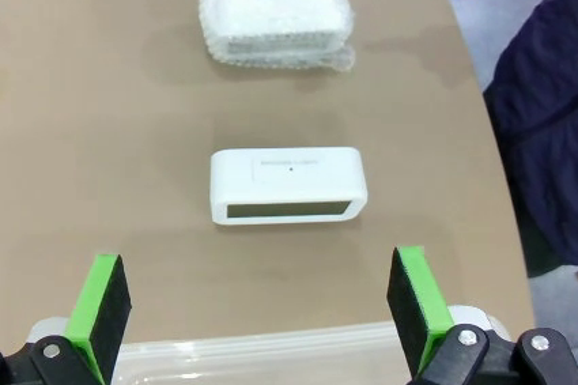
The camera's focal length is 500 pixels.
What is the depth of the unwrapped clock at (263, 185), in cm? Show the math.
Physical size ≈ 13.1 cm
Edge pixels: (209, 187), (364, 184)
Size in the image = √((364 − 209)² + (187 − 184)²) = 155 px
Distance from the camera = focal length × physical size ÷ size in the image = 500 × 13.1 ÷ 155 = 42.3 cm
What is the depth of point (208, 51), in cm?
54.9
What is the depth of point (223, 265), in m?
0.444
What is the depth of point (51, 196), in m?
0.464
